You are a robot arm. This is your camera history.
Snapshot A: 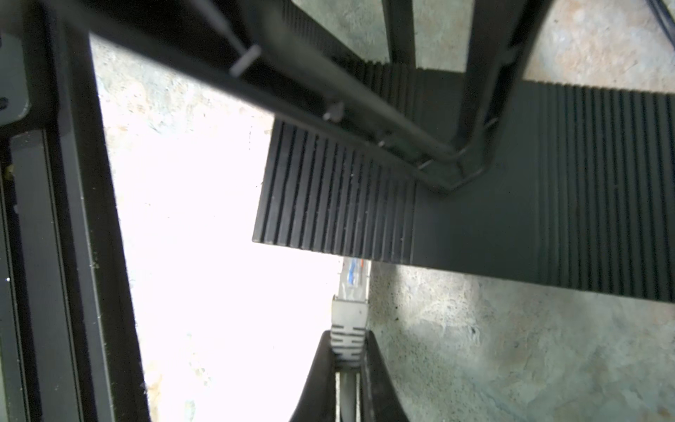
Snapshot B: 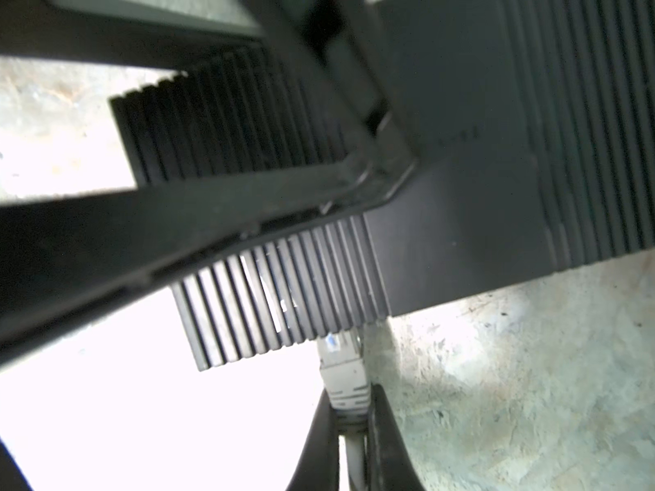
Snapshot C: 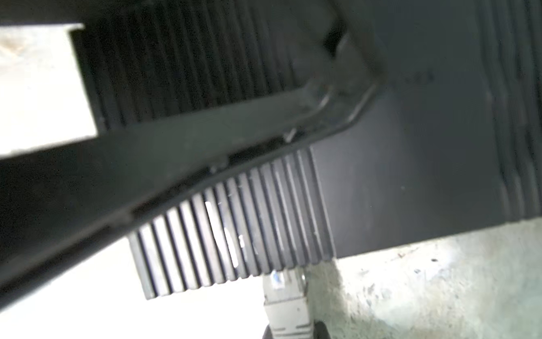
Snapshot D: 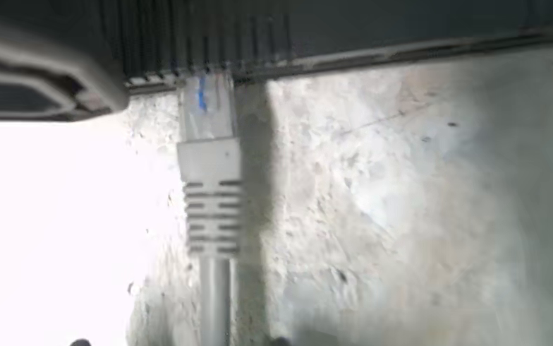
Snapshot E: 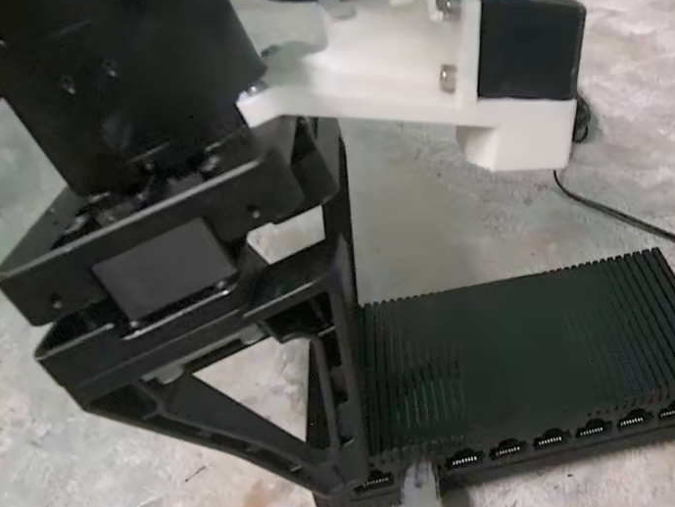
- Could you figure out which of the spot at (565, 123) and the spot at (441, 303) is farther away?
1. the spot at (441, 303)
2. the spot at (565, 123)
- 1
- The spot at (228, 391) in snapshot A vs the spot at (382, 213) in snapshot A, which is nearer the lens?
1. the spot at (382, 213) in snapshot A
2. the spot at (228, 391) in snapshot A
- 1
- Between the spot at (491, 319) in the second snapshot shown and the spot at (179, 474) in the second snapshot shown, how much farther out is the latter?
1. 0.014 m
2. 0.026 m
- 2
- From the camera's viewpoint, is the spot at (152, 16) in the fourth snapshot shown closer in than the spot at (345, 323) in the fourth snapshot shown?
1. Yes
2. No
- 1
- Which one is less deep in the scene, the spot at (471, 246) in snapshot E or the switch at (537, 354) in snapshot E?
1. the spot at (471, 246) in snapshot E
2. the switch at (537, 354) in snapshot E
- 2
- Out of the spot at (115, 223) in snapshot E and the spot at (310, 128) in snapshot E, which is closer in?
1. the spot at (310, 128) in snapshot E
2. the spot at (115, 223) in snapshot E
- 2
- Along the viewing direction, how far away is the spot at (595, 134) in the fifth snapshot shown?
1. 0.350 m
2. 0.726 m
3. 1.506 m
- 1
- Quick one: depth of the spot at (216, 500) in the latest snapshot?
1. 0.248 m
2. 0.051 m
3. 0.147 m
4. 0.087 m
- 1
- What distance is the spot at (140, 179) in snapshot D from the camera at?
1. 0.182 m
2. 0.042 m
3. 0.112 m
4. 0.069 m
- 3
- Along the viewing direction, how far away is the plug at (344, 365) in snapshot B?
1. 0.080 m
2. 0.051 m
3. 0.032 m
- 1
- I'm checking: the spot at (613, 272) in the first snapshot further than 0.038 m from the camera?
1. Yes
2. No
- 1
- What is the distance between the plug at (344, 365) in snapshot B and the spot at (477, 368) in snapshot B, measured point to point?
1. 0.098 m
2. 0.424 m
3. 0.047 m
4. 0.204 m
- 3
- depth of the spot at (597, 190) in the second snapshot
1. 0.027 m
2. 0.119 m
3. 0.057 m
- 3
